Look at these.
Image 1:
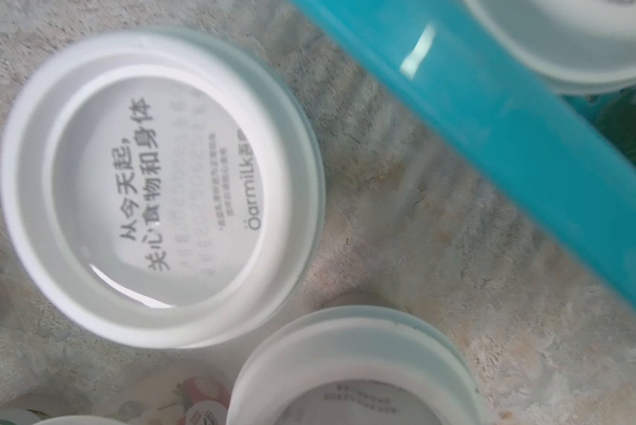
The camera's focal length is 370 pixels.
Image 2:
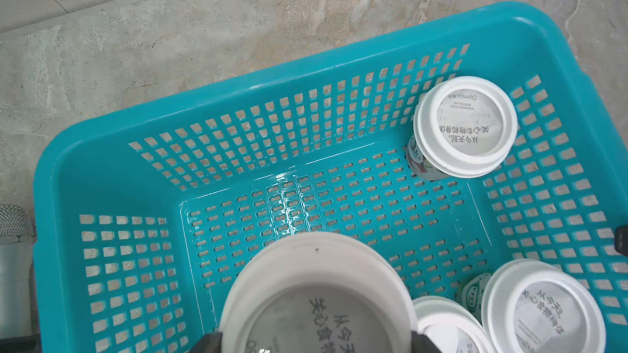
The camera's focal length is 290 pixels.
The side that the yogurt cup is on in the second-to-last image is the left.
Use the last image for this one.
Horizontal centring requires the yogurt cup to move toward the left.
